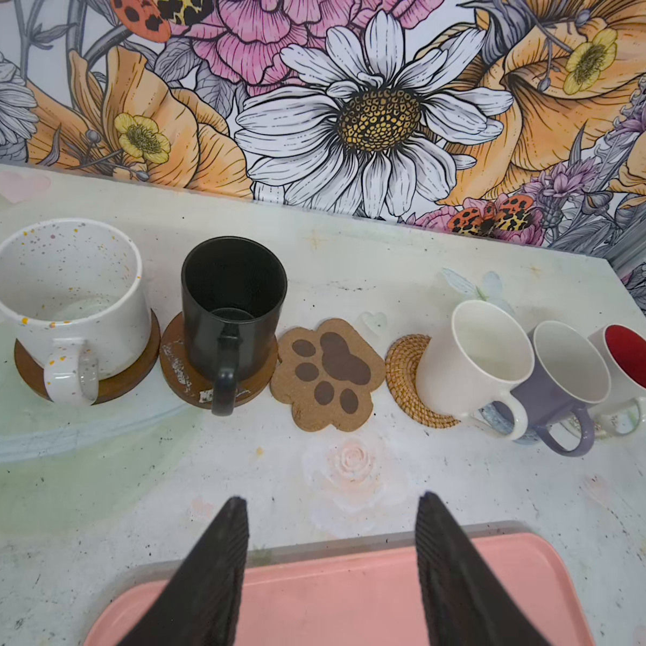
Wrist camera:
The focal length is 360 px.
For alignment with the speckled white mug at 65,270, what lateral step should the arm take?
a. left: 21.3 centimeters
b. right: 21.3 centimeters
a. left: 21.3 centimeters
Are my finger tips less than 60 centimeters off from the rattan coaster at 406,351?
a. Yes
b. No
a. Yes
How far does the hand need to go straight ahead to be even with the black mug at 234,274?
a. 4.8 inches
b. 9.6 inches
b. 9.6 inches
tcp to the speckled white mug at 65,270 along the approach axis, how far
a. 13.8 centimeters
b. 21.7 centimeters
b. 21.7 centimeters
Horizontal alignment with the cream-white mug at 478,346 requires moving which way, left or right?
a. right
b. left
a. right
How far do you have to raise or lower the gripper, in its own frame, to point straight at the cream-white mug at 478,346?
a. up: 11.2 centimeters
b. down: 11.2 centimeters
b. down: 11.2 centimeters
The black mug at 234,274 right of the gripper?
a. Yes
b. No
b. No
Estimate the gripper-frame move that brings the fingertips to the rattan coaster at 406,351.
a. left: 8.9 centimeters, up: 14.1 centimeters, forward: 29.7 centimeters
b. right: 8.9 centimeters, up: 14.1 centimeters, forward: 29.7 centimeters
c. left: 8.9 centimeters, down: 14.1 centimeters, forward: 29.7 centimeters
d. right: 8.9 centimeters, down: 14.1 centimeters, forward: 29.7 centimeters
d. right: 8.9 centimeters, down: 14.1 centimeters, forward: 29.7 centimeters
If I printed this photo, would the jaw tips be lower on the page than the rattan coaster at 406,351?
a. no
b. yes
b. yes
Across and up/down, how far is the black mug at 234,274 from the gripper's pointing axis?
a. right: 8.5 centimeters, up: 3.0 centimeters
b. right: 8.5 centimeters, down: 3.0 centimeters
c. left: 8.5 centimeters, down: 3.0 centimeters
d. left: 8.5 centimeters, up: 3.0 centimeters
c. left: 8.5 centimeters, down: 3.0 centimeters
